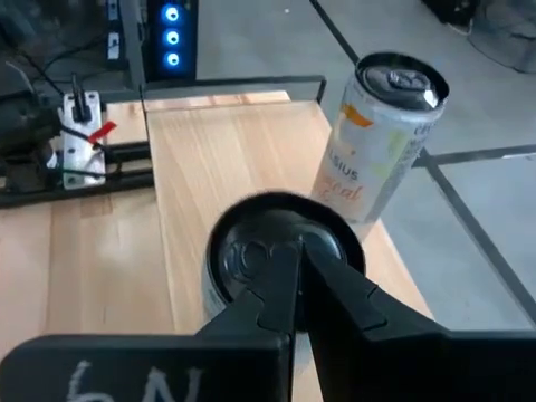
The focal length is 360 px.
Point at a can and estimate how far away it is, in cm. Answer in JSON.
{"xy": [396, 93], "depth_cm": 19.7}
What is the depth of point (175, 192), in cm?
32.6
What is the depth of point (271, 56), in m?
2.294
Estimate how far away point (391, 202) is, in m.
1.656
